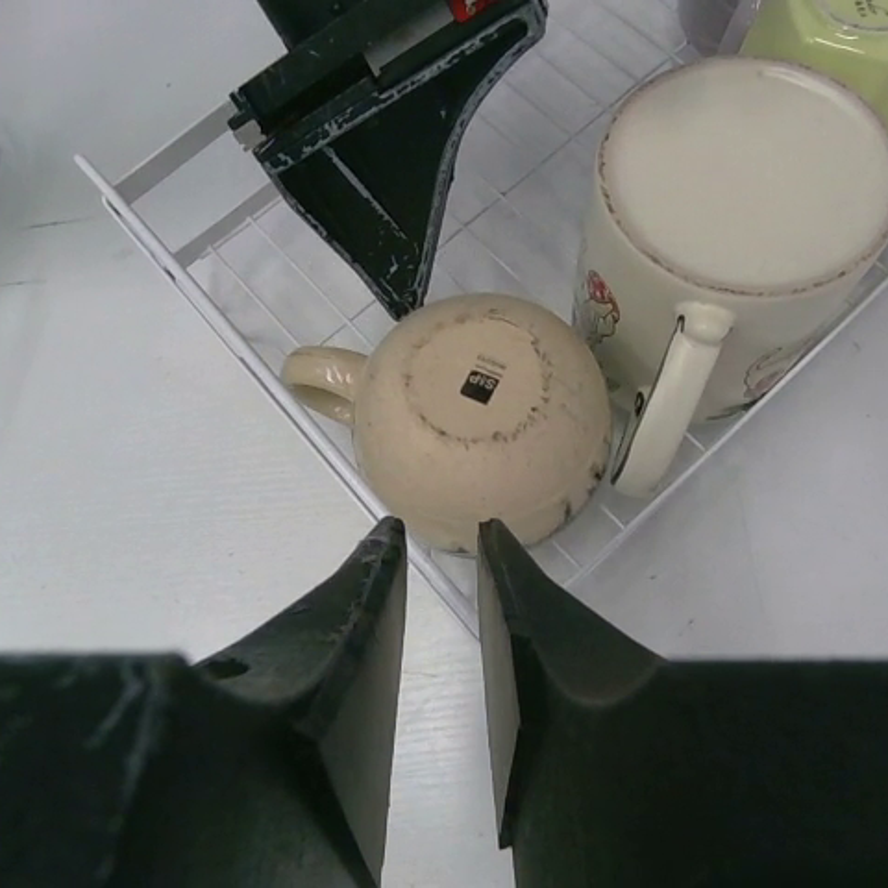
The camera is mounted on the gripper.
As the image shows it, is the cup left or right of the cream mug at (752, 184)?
right
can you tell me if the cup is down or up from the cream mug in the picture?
up
